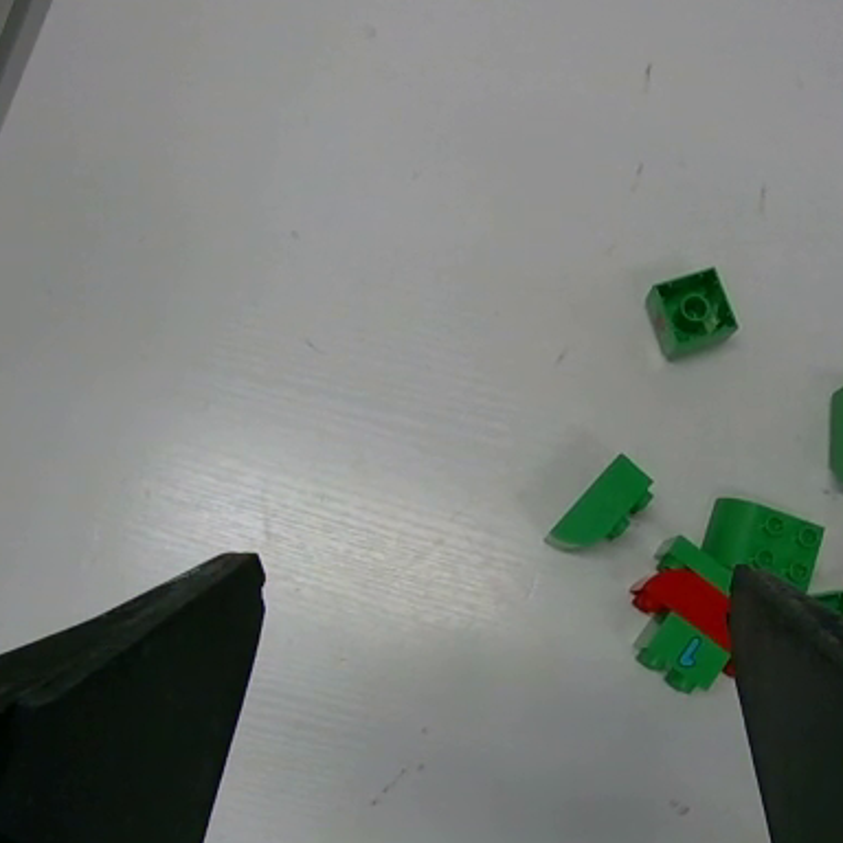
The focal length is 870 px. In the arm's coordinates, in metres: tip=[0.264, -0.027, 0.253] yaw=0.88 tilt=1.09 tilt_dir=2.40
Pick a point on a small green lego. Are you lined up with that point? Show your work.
Small green lego: at (620, 492)
Spot straight below the gripper: (459, 632)
Gap right in the image ≈ 0.066 m
Gap up in the image ≈ 0.058 m
Image right, in the arm's axes = (cos(yaw), sin(yaw)) = (cos(0.88), sin(0.88)) = (0.637, 0.771)
Image up, in the arm's axes = (-sin(yaw), cos(yaw)) = (-0.771, 0.637)
Move = gap right · image right + gap up · image up = 0.066 · (0.637, 0.771) + 0.058 · (-0.771, 0.637) = (-0.003, 0.088) m
New position = tip + move = (0.264, -0.027) + (-0.003, 0.088) = (0.261, 0.061) m
Distance to move = √((-0.003)² + 0.088²) = 0.088 m
Lined up (within 0.02 m)? 0.088 ≥ 0.02, so no
